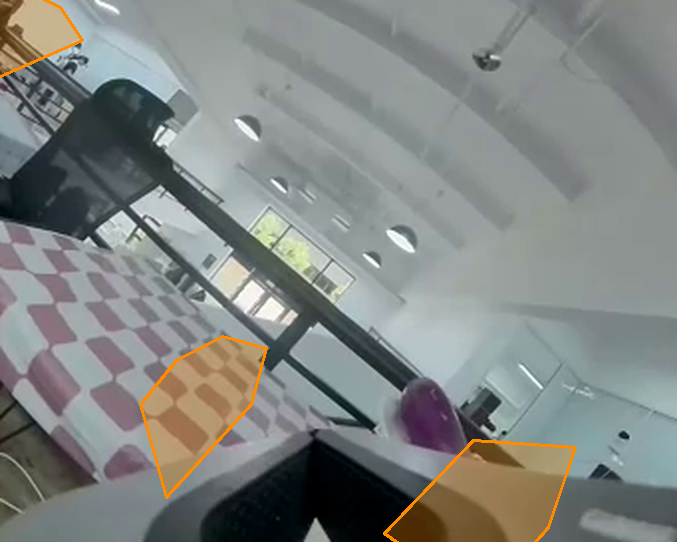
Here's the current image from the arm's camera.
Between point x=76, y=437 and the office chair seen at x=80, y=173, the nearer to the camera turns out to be point x=76, y=437.
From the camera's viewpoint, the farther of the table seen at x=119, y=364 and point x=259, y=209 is point x=259, y=209.
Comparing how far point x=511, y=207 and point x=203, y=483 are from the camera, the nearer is point x=203, y=483.
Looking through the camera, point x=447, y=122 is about 352.9 cm away.
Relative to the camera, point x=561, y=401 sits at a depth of 348.9 cm.
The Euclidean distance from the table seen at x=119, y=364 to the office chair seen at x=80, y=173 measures 80.5 cm.
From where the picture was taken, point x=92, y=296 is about 50.5 cm away.
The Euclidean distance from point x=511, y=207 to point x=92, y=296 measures 451.2 cm.
